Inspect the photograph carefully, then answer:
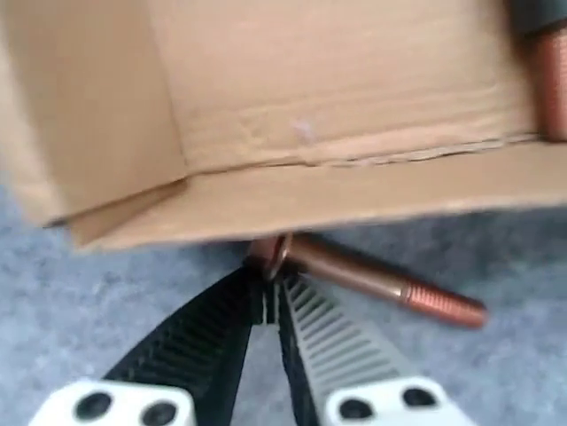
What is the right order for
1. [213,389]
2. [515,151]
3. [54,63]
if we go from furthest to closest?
[515,151]
[213,389]
[54,63]

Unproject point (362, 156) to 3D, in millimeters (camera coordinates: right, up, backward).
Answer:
(22, 16, -113)

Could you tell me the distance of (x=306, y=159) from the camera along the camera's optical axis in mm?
113

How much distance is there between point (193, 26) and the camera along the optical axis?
10.5cm

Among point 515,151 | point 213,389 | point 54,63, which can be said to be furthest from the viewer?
point 515,151

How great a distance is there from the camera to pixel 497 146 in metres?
0.113

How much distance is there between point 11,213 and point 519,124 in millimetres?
147

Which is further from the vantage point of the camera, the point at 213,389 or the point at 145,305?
the point at 145,305

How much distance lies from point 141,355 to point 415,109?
0.093 meters

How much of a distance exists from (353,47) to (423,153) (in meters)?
0.035

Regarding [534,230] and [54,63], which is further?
[534,230]

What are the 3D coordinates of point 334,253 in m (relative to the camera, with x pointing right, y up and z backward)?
(0.015, -0.012, -0.118)

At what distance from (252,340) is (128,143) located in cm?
7.4

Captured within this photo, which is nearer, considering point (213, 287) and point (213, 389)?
point (213, 389)

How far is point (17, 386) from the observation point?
0.126 meters

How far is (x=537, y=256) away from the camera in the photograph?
0.398 ft

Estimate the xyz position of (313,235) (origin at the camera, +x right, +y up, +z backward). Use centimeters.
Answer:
(0.9, -0.7, -11.9)

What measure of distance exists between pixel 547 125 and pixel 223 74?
0.089m

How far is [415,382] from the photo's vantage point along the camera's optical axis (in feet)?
0.248

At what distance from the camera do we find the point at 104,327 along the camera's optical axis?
0.402ft

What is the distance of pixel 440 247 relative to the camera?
0.396 feet

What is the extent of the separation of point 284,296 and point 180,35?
7.5 centimetres

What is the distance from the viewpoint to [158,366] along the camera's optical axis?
0.272 ft
